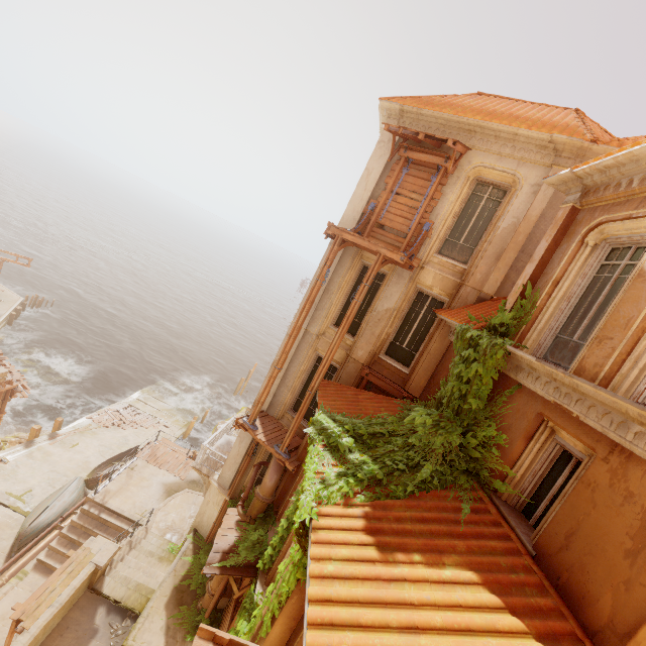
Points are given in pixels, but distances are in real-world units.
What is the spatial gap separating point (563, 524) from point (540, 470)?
1.21 m

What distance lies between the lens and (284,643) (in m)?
5.58

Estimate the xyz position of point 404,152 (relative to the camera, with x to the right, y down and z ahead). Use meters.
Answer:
(2.69, -5.63, 10.69)

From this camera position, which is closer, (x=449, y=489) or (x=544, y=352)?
(x=449, y=489)

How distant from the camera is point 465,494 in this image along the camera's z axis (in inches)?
232

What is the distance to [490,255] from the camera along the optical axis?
9.70 metres

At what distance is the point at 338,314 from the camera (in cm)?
1230

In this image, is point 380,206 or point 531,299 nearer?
point 531,299

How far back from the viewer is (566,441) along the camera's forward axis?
5.31 metres

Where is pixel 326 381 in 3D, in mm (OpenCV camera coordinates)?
(123, 2023, 11258)

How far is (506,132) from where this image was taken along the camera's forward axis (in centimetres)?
938

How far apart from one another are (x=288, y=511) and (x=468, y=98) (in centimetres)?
1479

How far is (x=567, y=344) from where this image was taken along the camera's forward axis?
626 cm

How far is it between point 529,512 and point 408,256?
278 inches

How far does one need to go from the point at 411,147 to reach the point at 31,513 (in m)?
24.2

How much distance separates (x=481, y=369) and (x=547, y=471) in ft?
6.83

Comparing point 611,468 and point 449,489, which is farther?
point 449,489

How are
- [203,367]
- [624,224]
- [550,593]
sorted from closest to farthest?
[550,593] < [624,224] < [203,367]

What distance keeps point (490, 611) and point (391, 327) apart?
7.90 m

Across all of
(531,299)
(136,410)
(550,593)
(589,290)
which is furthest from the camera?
(136,410)

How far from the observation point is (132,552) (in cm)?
1302

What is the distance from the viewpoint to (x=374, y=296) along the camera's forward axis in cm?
1173

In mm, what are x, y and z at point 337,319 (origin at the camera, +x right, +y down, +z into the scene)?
(560, -135, 12359)
